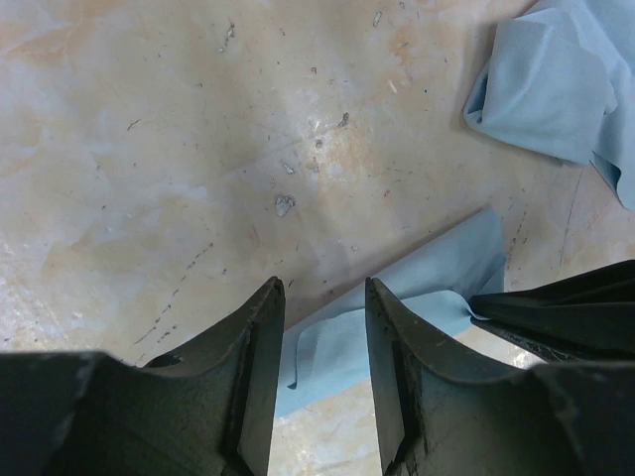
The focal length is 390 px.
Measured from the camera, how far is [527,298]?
17.8cm

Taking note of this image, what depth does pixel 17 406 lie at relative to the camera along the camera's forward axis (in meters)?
0.032

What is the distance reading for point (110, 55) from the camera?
0.128m

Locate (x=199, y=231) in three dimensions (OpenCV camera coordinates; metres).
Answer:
(-0.047, -0.003, 0.150)

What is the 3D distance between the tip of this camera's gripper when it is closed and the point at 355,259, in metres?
0.032

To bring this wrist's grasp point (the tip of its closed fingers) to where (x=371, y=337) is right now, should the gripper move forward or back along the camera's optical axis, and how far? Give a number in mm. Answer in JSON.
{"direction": "back", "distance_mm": 26}

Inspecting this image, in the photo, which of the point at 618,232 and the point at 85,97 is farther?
the point at 618,232

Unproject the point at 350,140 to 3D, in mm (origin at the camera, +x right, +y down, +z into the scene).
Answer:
(12, -42, 164)

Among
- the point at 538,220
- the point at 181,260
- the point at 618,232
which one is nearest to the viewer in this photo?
the point at 181,260

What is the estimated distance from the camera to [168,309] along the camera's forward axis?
151 millimetres

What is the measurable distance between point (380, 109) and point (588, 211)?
149 mm

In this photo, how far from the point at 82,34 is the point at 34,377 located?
131 millimetres

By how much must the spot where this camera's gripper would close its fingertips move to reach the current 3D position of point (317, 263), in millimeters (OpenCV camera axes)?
(-3, -8, 21)

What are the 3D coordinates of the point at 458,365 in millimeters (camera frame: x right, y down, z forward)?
(25, 23, 70)

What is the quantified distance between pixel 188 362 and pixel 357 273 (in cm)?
11.4

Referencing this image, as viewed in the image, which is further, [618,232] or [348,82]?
[618,232]

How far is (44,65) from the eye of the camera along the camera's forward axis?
0.401ft

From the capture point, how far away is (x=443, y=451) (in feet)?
0.192

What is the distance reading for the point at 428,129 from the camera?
0.176m

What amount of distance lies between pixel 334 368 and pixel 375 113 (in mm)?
112

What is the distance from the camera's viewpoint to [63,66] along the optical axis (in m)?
0.124

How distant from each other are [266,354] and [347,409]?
0.352 feet

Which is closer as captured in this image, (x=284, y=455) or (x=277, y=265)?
(x=277, y=265)

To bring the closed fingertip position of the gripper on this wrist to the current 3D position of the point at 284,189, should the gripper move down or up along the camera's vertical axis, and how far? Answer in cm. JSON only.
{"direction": "up", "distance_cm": 3.9}

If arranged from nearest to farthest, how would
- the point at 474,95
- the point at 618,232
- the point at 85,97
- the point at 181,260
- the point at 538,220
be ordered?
the point at 85,97 → the point at 181,260 → the point at 474,95 → the point at 538,220 → the point at 618,232

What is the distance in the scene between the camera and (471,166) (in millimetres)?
188
